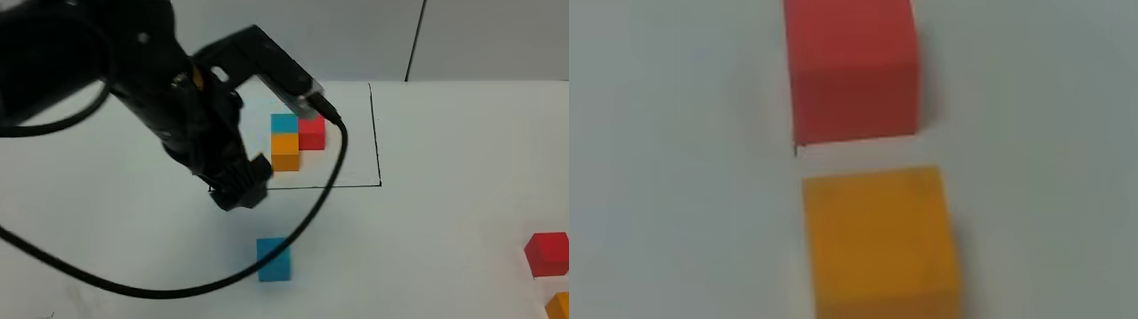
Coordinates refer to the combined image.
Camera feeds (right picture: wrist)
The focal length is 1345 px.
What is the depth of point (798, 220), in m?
0.413
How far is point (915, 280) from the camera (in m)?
0.358
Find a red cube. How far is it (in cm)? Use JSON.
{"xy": [853, 45], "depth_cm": 40.4}
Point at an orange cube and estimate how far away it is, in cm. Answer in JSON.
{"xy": [882, 260], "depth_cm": 36.1}
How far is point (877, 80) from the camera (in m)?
0.408
